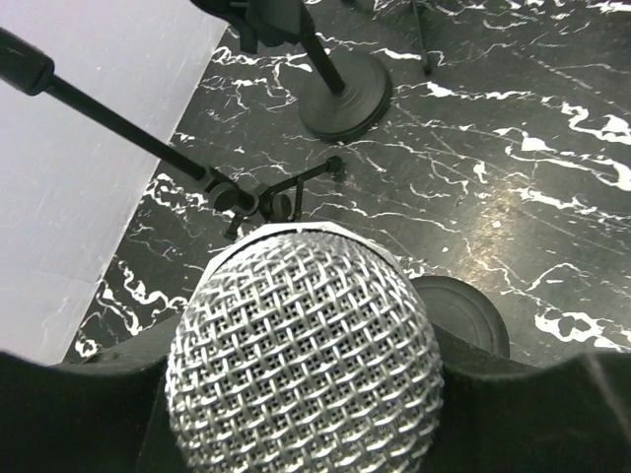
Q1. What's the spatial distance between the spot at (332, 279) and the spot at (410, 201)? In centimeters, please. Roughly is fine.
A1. 33 cm or so.

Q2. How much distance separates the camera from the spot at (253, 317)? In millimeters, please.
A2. It's roughly 68 mm from the lens.

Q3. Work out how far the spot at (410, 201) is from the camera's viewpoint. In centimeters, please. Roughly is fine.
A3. Somewhere near 38 cm.

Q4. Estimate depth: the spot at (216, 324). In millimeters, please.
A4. Roughly 69 mm.

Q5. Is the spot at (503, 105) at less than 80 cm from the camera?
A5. Yes.

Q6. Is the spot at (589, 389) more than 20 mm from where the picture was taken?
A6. Yes.

